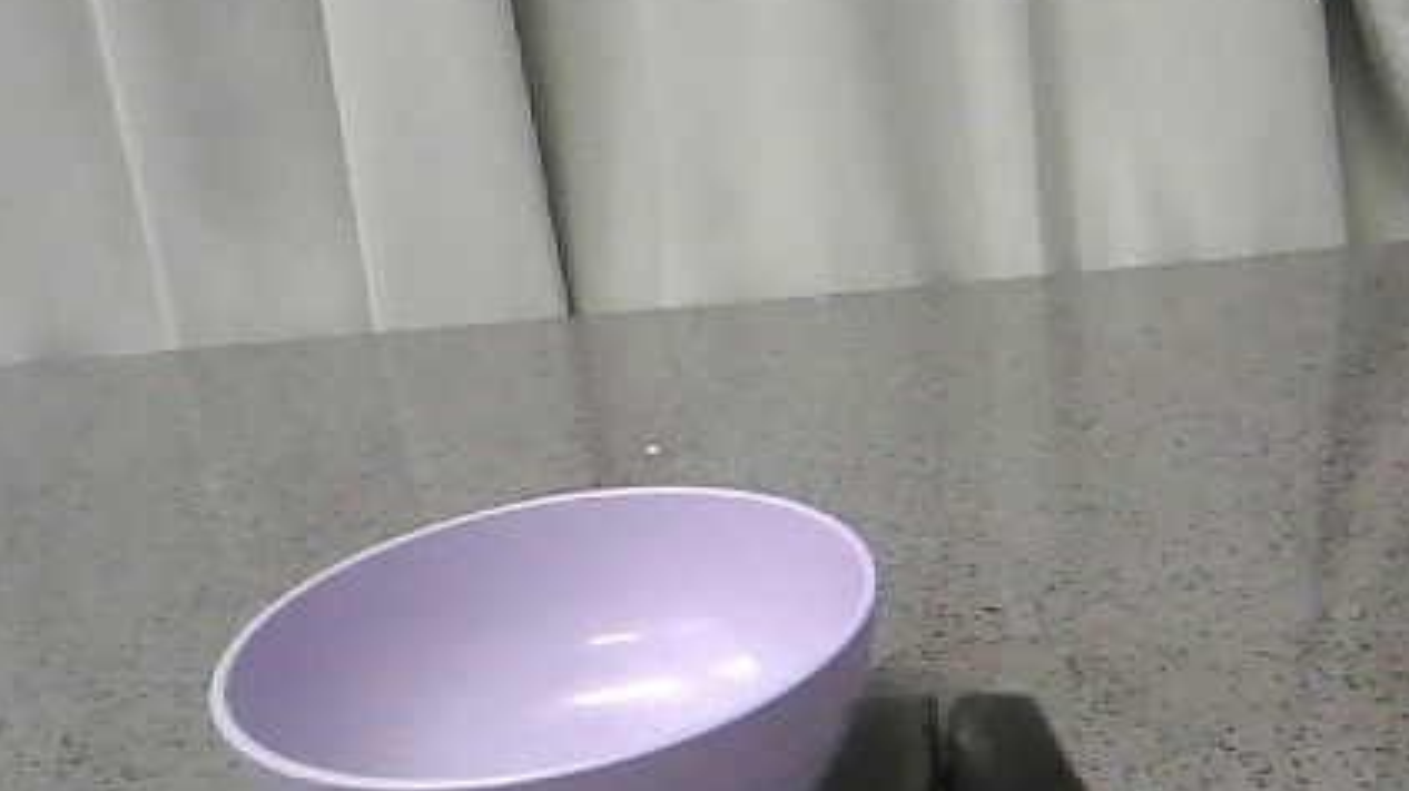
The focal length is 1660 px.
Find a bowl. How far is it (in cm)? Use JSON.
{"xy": [529, 722], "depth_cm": 38.8}
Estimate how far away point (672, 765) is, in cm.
29.2
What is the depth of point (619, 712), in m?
0.391
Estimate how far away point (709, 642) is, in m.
0.397
